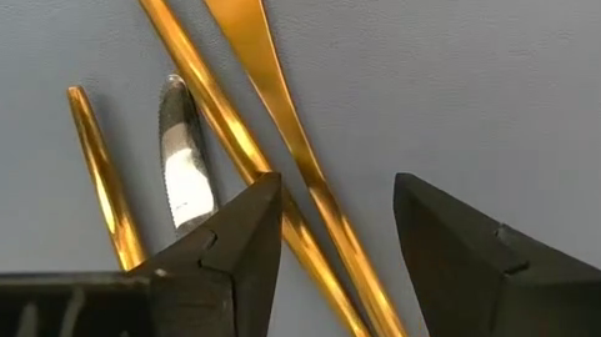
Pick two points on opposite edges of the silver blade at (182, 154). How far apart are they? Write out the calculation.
True size ~ 1.2 cm
Opposite edges: (161, 159), (202, 150)
Size in the image = sqrt((202 - 161)**2 + (159 - 150)**2) = 42 px
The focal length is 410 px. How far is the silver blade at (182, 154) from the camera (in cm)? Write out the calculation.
Distance from the camera = focal length * true size / size in the image = 410 * 1.2 / 42 = 11.7 cm
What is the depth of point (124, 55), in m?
0.113
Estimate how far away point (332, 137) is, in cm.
11.7
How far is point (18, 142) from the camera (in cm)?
12.2
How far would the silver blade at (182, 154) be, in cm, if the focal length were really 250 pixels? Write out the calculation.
Distance from the camera = focal length * true size / size in the image = 250 * 1.2 / 42 = 7.1 cm
